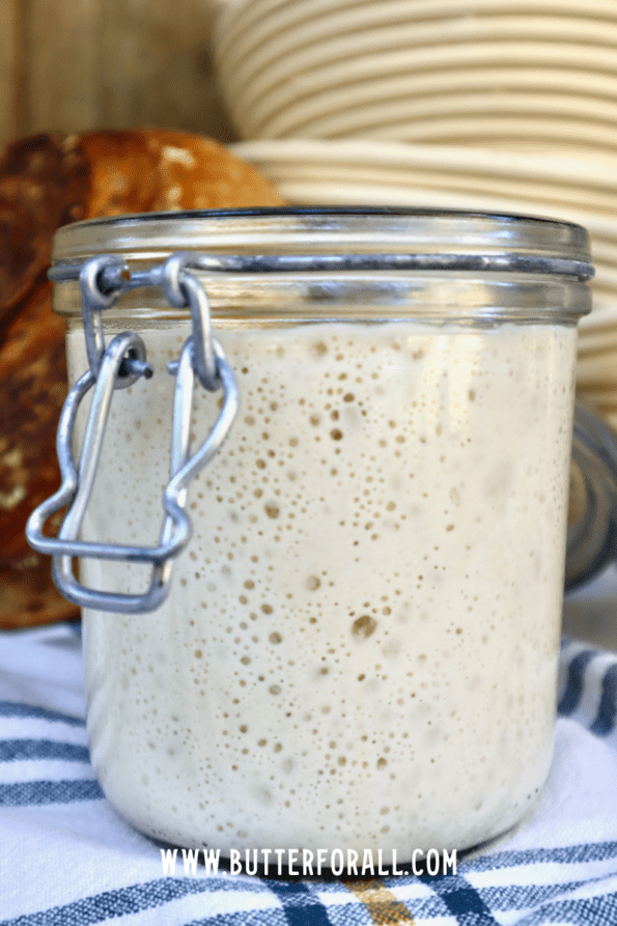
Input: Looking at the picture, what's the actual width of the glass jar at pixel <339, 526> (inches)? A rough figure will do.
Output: ~4 in
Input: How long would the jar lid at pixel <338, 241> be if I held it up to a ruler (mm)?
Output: ~104 mm
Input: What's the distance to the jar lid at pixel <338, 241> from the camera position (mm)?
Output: ~259 mm
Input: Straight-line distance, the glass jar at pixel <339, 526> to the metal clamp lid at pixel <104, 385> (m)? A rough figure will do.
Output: ~0.05 m
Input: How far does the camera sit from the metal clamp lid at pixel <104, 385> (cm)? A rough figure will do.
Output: ~25 cm
